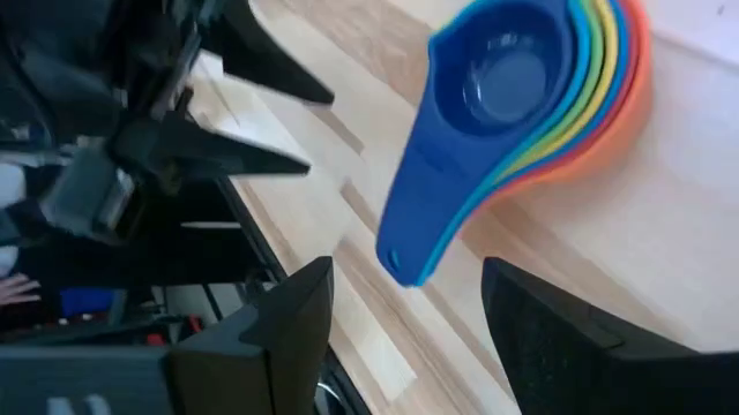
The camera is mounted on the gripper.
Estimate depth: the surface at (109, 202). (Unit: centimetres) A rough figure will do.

16

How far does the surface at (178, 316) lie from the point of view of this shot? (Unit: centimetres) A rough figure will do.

230

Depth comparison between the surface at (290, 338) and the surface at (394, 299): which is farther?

surface at (394, 299)

